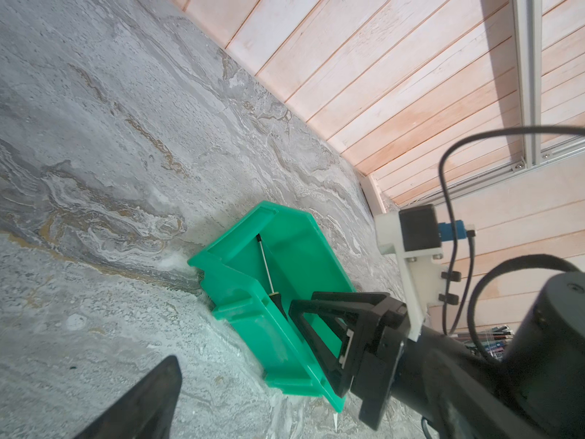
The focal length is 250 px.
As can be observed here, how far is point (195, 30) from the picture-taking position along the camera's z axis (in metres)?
0.35

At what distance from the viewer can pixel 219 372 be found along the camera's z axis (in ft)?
0.74

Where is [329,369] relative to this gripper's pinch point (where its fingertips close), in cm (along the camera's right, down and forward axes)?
(2.4, 5.7, 9.2)

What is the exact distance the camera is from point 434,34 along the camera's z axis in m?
0.41

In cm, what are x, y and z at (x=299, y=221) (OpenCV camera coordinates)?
(0.9, 0.2, 26.4)

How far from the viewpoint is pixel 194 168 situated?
27.7 cm

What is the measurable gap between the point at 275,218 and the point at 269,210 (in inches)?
0.67

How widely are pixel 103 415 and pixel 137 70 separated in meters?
0.30

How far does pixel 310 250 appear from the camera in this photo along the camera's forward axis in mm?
278

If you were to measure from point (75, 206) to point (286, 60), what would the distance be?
38.0 cm

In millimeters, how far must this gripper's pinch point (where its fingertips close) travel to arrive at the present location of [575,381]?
121

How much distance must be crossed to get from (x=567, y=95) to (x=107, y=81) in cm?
82.7

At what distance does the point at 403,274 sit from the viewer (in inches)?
6.50

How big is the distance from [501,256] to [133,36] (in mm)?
909

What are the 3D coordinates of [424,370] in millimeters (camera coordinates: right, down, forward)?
(52, 55, 93)

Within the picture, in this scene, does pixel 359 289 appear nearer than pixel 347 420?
No

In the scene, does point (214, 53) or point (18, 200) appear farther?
point (214, 53)

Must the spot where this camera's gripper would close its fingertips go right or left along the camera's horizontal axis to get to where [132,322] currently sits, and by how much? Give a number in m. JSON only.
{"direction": "left", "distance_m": 0.127}

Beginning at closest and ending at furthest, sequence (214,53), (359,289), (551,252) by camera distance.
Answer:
1. (214,53)
2. (359,289)
3. (551,252)

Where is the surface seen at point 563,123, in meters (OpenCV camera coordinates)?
(0.666, -0.221, 0.568)

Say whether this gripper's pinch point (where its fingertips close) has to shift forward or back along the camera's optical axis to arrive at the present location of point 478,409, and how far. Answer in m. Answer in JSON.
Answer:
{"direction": "back", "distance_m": 0.031}

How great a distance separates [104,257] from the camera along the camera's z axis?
0.19m

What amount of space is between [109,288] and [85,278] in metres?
0.02

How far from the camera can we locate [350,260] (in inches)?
17.90

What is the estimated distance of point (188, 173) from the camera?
0.27 meters

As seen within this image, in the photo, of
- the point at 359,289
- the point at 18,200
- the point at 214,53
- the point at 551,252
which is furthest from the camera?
the point at 551,252
